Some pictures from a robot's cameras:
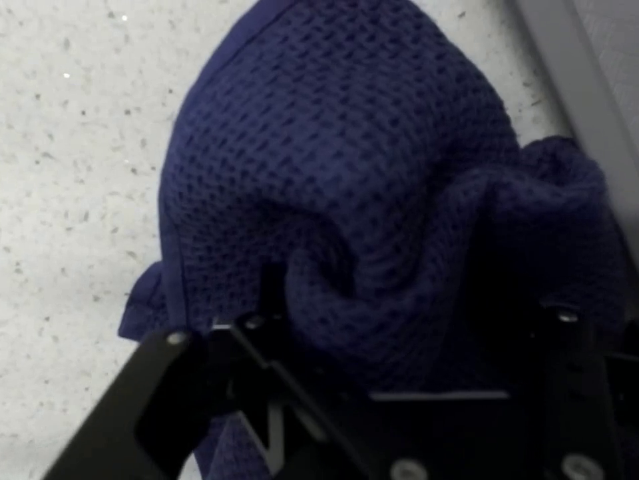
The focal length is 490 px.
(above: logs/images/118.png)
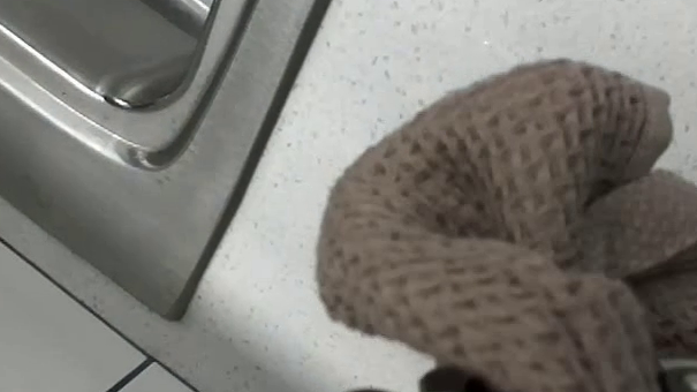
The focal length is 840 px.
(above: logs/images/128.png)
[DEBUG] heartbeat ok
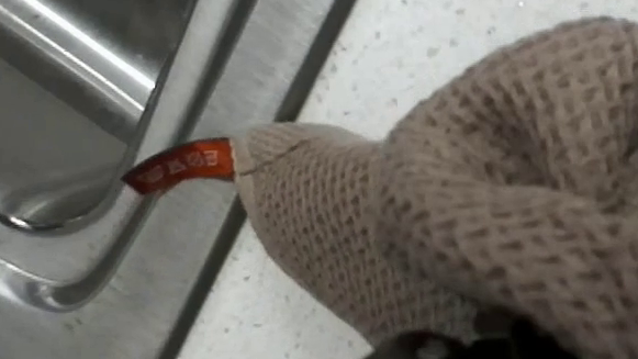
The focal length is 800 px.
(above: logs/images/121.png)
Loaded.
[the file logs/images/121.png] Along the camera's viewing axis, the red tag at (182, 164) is eleven inches out.
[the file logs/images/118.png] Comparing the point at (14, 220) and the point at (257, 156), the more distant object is the point at (14, 220).
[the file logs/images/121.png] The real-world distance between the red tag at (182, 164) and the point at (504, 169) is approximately seven inches.
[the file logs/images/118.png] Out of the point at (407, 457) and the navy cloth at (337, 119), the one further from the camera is the navy cloth at (337, 119).
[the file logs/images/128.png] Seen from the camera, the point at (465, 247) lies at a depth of five inches.
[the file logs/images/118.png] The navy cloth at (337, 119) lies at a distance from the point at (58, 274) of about five inches.
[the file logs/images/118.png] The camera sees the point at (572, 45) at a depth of five inches.
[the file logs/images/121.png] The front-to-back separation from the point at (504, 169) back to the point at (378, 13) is four inches.
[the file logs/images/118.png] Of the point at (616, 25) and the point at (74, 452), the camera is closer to the point at (74, 452).
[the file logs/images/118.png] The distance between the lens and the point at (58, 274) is seven inches.
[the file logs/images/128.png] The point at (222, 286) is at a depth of eighteen inches.
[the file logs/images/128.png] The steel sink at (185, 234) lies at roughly eighteen inches from the camera.
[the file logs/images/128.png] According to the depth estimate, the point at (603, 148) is six inches from the camera.
